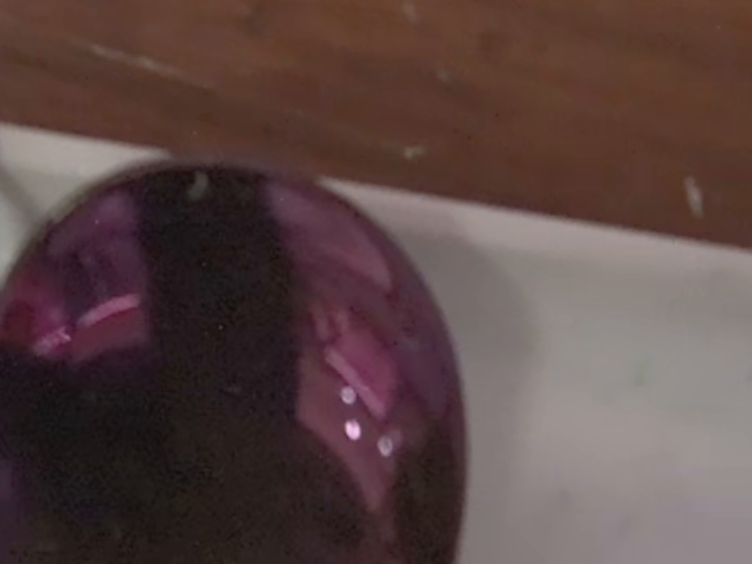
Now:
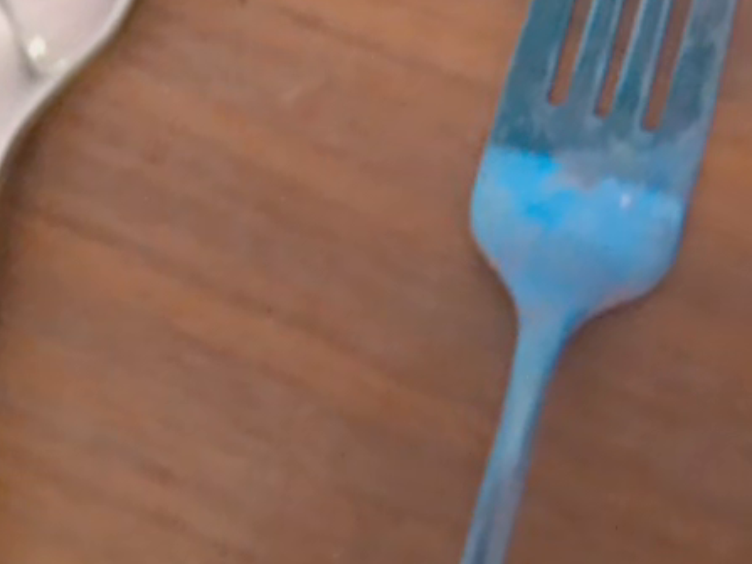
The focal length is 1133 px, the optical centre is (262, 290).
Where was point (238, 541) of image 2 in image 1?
out of view
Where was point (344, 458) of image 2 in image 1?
out of view
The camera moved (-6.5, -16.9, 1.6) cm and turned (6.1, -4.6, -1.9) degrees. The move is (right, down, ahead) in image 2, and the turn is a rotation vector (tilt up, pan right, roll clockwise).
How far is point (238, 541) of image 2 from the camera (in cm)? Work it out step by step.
Match in image 1: out of view, so can't triangulate
Depth by eye ≈ 12.7 cm
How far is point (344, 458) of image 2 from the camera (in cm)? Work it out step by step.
Match in image 1: out of view, so can't triangulate
Depth by eye ≈ 12.7 cm
